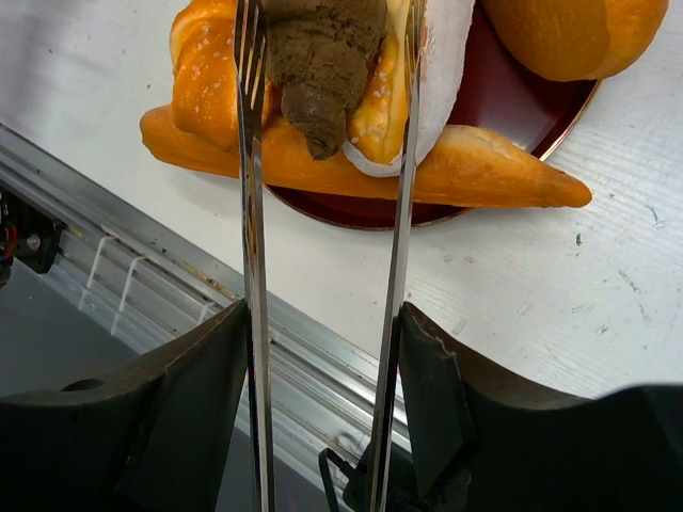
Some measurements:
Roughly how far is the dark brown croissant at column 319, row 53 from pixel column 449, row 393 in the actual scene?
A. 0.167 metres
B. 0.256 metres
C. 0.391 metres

A

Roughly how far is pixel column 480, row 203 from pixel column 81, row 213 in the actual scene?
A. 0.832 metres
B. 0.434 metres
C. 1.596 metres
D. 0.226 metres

B

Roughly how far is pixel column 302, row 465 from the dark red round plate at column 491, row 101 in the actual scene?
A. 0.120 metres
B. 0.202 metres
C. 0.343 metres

C

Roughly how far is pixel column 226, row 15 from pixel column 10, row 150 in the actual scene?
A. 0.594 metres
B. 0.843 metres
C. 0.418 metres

C

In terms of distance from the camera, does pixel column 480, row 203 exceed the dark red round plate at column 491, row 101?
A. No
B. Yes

A

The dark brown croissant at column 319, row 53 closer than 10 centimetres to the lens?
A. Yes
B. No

B

